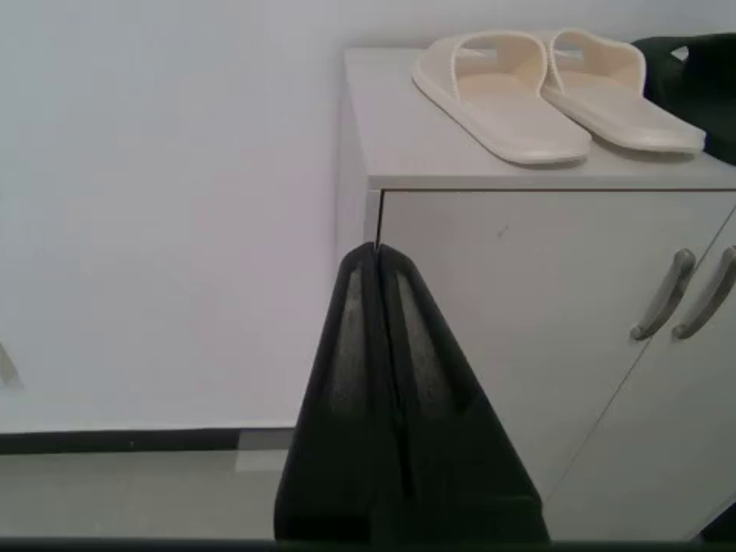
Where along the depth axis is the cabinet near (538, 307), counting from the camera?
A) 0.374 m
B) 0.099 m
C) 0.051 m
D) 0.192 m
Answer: A)
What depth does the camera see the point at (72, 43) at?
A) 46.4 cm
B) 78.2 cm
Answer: A)
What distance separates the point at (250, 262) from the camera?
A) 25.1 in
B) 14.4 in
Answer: A)
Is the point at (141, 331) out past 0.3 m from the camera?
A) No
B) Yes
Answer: B)
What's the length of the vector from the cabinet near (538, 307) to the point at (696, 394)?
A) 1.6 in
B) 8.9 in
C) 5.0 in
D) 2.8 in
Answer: B)
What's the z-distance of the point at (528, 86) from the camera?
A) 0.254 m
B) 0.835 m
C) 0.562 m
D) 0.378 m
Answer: D)
